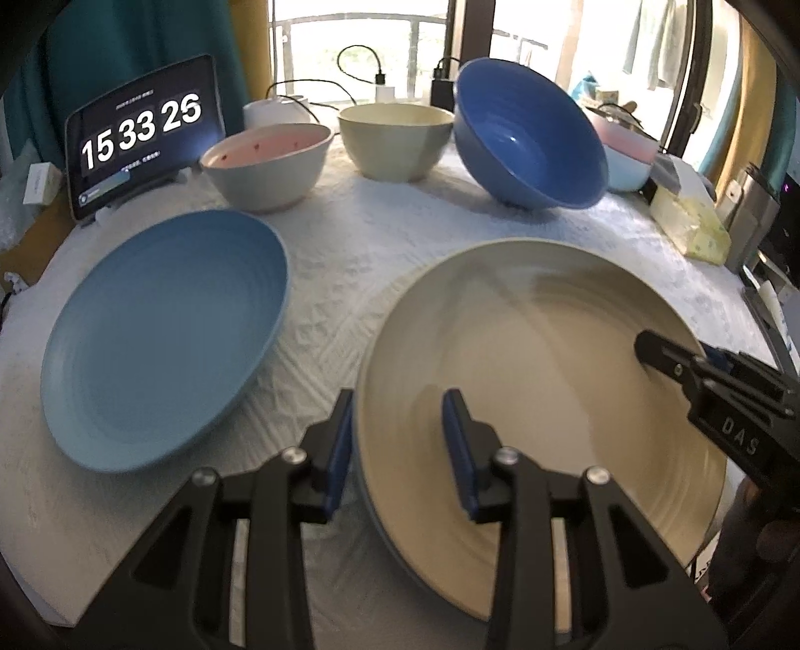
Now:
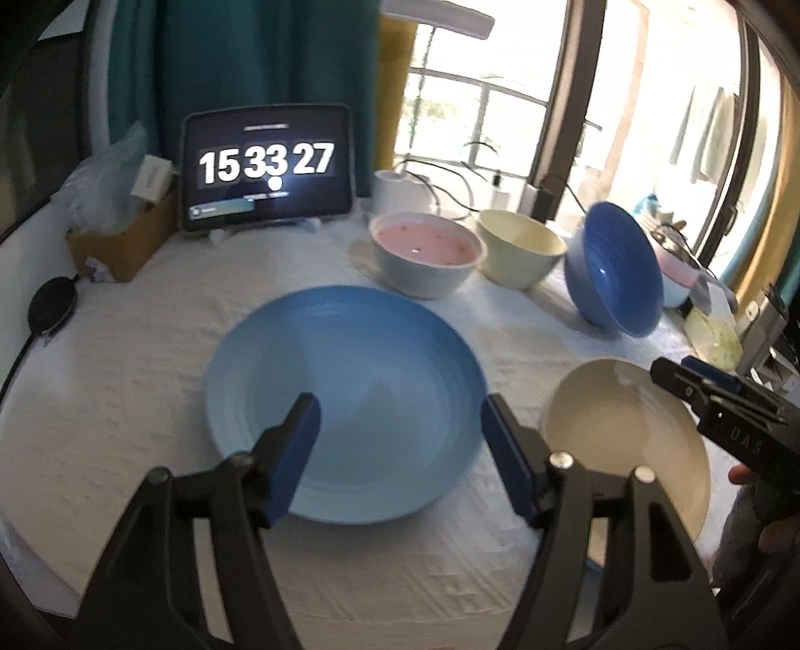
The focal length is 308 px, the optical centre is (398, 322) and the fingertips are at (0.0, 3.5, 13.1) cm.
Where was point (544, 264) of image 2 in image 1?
[419, 138]
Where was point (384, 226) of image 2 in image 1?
[230, 148]
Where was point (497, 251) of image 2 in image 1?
[358, 138]
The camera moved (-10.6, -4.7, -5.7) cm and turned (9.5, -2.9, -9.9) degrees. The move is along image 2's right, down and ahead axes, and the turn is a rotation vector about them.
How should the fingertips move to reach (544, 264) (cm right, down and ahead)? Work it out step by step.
Match in image 1: (419, 138)
Lens distortion: too large to triangulate
Depth ≈ 30.6 cm
Right of the camera ≈ 16.0 cm
Down from the camera ≈ -6.4 cm
Offset = (right, down, depth) − fingertips = (16.0, -6.4, 30.6) − (0.0, 3.5, 13.1) = (16.0, -9.9, 17.5) cm
Is that point where the fingertips would close? no
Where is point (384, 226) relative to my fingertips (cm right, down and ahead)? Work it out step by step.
Match in image 1: (230, 148)
Lens distortion: too large to triangulate
Depth ≈ 31.7 cm
Right of the camera ≈ -1.5 cm
Down from the camera ≈ -10.3 cm
Offset = (right, down, depth) − fingertips = (-1.5, -10.3, 31.7) − (0.0, 3.5, 13.1) = (-1.5, -13.8, 18.6) cm
Is that point where the fingertips would close? no
